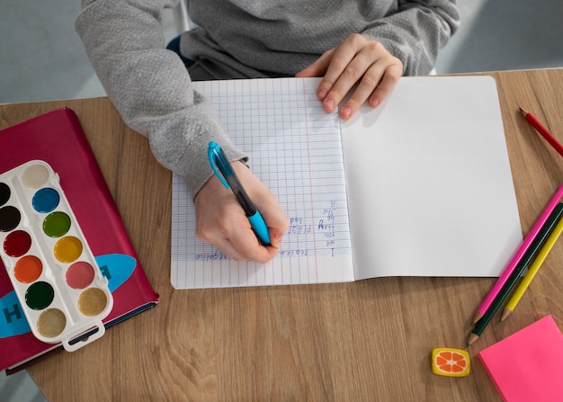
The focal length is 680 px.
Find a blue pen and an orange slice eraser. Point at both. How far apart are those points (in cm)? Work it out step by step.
Blue pen: pixel (236, 190), depth ≈ 60.2 cm
Orange slice eraser: pixel (450, 361), depth ≈ 61.9 cm
Offset across the image ≈ 24.8 cm
Depth offset = 61.9 − 60.2 = 1.7 cm
Distance = √(offset across the image² + depth offset²) = √(24.8² + 1.7²) = 24.9 cm
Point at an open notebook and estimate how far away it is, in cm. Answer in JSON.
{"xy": [365, 184], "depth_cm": 67.5}
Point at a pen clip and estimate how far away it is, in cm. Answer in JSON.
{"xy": [218, 161], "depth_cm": 58.9}
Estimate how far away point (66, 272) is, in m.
0.62
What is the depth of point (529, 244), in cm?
65.1
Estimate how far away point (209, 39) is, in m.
0.83
